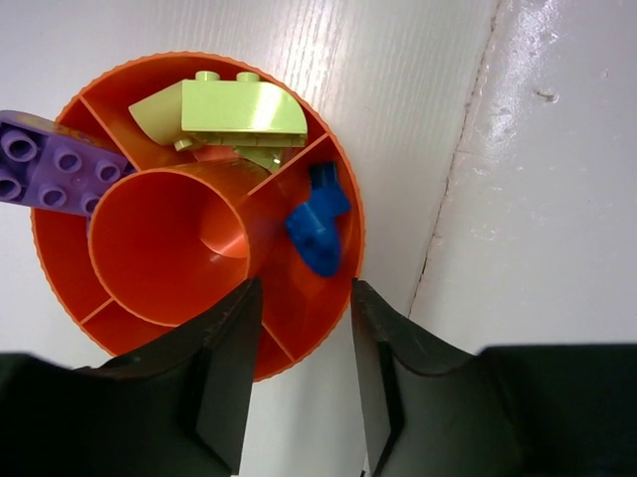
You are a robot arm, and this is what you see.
The distance from the fingertips to the purple brick near (56, 168) is 10.3 centimetres.
Of the central cup near (180, 234) and the orange tray near (304, 303), the fingertips are closer to the orange tray.
